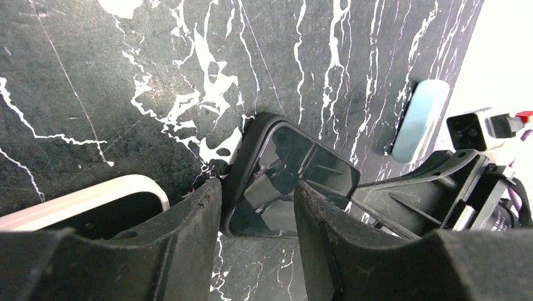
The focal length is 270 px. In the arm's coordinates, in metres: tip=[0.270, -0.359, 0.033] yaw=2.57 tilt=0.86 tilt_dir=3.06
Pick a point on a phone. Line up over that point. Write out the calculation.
Phone: at (282, 158)
Spot straight below the gripper: (252, 182)
Error right in the picture: about 0.024 m
Error up in the picture: about 0.006 m
Picture right, in the arm's axes = (cos(yaw), sin(yaw)) = (cos(2.57), sin(2.57)) = (-0.841, 0.541)
Picture up, in the arm's axes = (-sin(yaw), cos(yaw)) = (-0.541, -0.841)
Move = error right * picture right + error up * picture up = 0.024 * (-0.841, 0.541) + 0.006 * (-0.541, -0.841) = (-0.023, 0.008) m
Target = tip + move = (0.270, -0.359) + (-0.023, 0.008) = (0.247, -0.351) m
Length of the move = sqrt((-0.023)^2 + 0.008^2) = 0.024 m
Lined up before moving (within 0.02 m)? 0.024 >= 0.02, so no
